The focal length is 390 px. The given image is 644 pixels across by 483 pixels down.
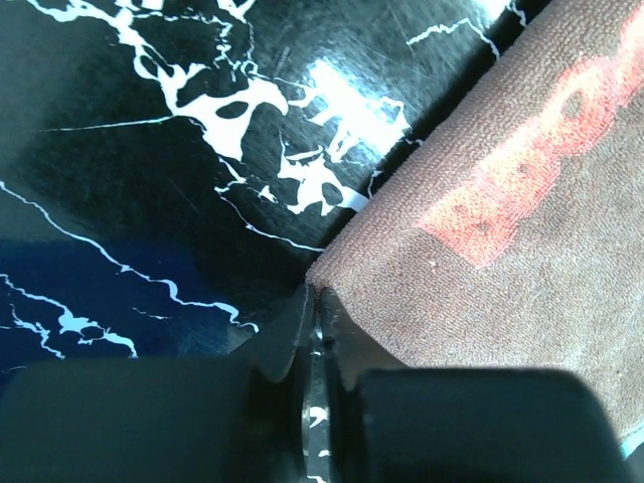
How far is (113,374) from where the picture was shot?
1.33 inches

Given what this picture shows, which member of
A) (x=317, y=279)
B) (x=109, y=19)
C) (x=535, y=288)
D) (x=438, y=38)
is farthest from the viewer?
(x=535, y=288)

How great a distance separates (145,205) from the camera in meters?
0.13

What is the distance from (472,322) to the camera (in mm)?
166

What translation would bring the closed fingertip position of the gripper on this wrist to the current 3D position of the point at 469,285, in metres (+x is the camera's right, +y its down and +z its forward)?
(0.061, -0.003, 0.008)

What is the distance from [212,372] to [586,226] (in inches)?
6.57

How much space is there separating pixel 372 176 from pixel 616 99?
0.09 meters

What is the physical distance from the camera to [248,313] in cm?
15.2

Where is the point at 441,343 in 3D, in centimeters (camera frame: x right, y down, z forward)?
(5.1, 4.2, 16.8)

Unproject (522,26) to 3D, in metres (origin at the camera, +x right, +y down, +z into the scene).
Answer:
(0.066, -0.072, 0.128)

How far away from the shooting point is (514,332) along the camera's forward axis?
17.4cm

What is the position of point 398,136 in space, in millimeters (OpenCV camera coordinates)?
(26, -37, 135)

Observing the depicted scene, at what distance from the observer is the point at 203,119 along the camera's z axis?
0.391ft

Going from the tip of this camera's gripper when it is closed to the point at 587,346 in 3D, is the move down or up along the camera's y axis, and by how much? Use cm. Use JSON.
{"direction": "down", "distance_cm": 3.0}

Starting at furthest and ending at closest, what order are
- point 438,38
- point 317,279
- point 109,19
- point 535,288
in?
point 535,288 > point 317,279 > point 438,38 > point 109,19

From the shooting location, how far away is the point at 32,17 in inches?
3.95

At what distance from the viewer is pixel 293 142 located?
0.420ft

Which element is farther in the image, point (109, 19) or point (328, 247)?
point (328, 247)

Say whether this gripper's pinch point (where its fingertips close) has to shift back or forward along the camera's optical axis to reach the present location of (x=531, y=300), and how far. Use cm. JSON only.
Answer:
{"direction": "forward", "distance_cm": 1.9}

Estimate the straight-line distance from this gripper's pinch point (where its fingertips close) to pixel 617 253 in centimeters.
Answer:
13.0

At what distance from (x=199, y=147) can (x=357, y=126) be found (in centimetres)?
5.2

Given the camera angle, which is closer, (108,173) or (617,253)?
(108,173)

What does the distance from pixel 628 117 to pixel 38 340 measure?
226mm

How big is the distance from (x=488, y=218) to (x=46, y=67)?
5.81 inches

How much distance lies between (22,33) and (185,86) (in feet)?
0.13

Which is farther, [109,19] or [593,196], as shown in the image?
[593,196]

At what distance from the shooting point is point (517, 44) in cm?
12.6
